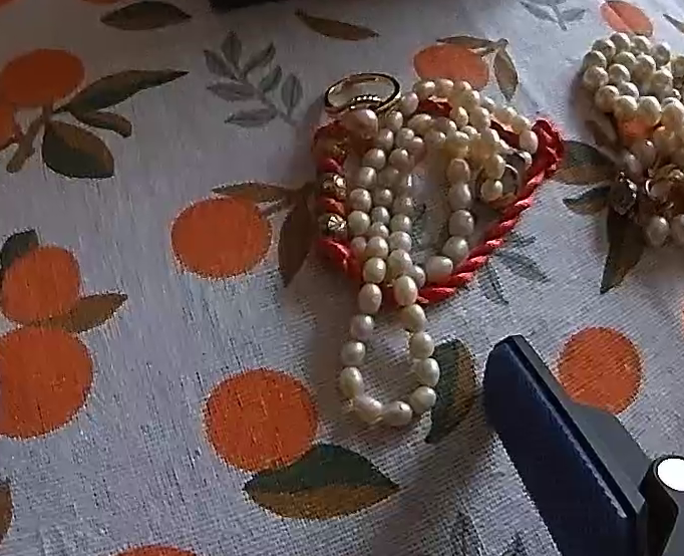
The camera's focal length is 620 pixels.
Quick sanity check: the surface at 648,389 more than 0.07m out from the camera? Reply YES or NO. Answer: YES
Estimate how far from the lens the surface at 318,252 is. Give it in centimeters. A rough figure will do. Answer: The range from the camera to the surface at 318,252 is 13cm.
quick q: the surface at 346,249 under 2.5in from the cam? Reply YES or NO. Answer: NO
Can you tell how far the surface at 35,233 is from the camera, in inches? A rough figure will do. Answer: The z-distance from the camera to the surface at 35,233 is 5in.
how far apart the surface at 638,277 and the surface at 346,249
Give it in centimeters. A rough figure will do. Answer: A string stretched from the surface at 638,277 to the surface at 346,249 would measure 7cm.
